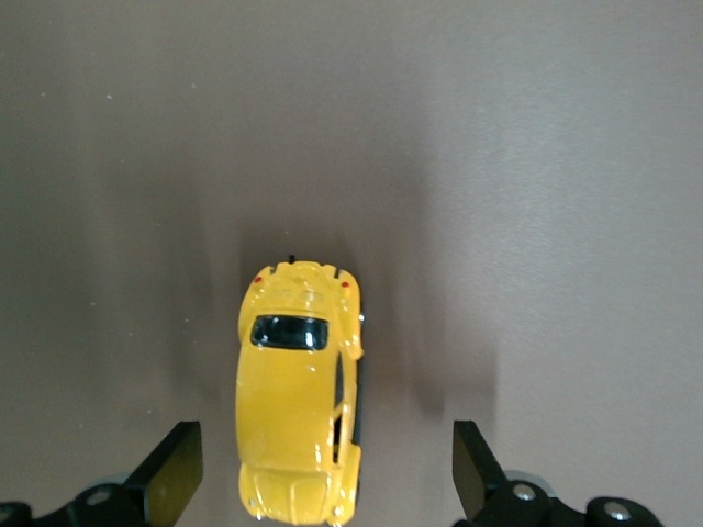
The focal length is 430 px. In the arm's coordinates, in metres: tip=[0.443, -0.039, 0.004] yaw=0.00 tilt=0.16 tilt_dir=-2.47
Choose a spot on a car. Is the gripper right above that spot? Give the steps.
Car: at (301, 317)
Going straight down, the gripper lands at: (328, 429)
Offset right in the picture ≈ -0.005 m
Offset up in the picture ≈ 0.049 m
Picture right, in the arm's axes = (cos(yaw), sin(yaw)) = (cos(0.00), sin(0.00)) = (1.000, 0.000)
Picture up, in the arm's axes = (-sin(yaw), cos(yaw)) = (0.000, 1.000)
Move = offset right * picture right + offset up * picture up = -0.005 * (1.000, 0.000) + 0.049 * (0.000, 1.000) = (-0.005, 0.049) m
Target = tip + move = (0.443, -0.039) + (-0.005, 0.049) = (0.438, 0.010) m
Distance to move = sqrt((-0.005)^2 + 0.049^2) = 0.049 m
Lined up (within 0.02 m)? 0.049 >= 0.02, so no
